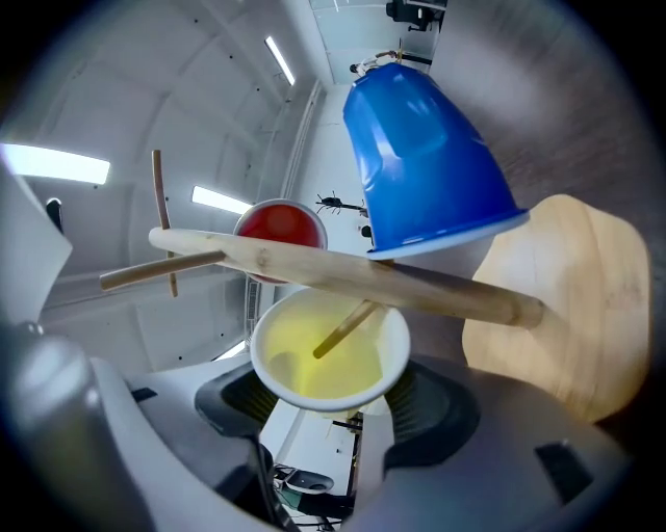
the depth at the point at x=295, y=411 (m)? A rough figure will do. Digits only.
2.69
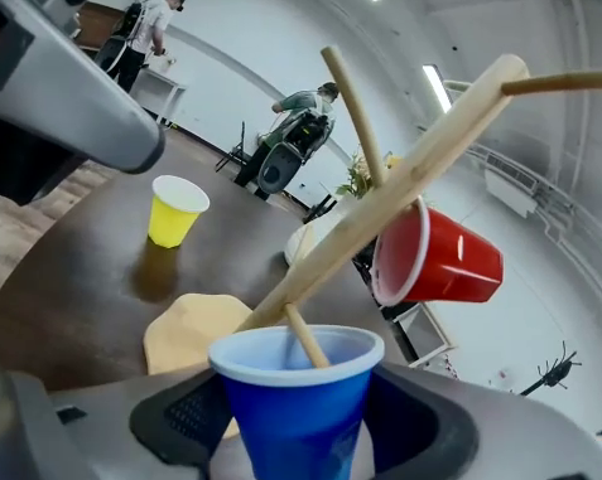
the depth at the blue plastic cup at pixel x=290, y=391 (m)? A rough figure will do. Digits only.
0.05
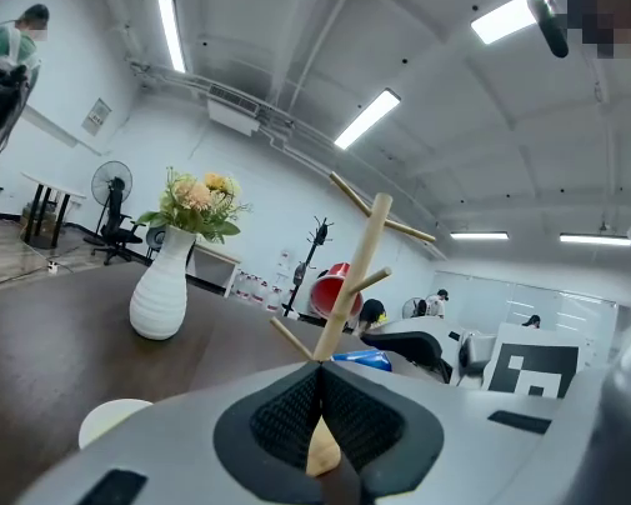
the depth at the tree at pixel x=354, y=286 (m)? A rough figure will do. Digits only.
0.20
